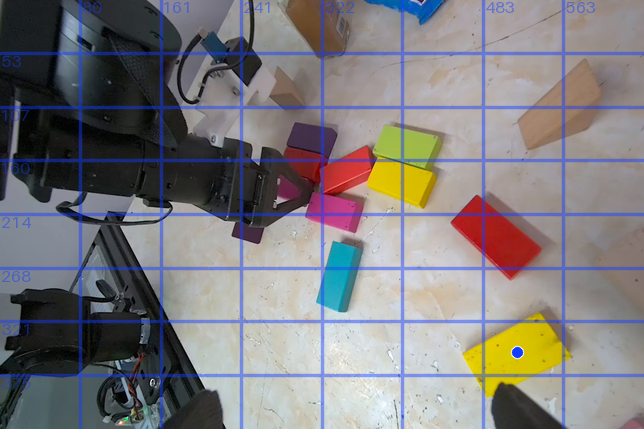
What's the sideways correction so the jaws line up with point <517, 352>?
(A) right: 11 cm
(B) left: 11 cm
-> A
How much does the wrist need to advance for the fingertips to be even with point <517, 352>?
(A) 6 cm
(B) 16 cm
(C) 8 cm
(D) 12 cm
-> C
